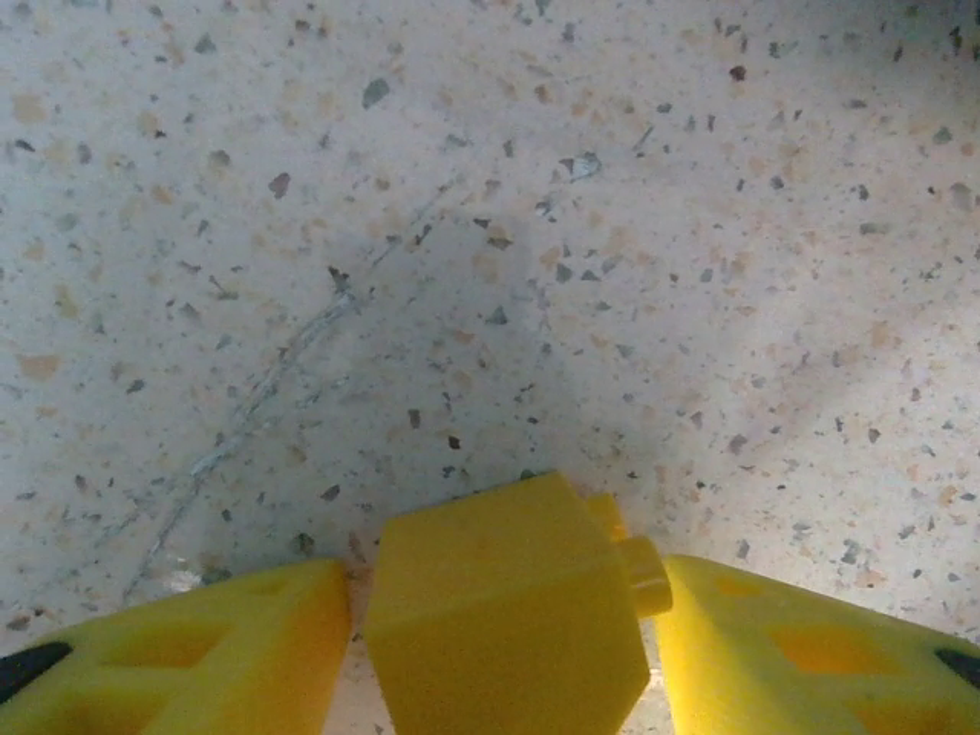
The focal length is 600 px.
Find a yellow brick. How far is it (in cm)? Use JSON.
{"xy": [498, 613], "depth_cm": 6.5}
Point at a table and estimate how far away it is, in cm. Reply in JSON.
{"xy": [460, 230], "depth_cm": 8.8}
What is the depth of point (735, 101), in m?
0.090
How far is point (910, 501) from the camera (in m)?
0.101
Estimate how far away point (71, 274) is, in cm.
8.3
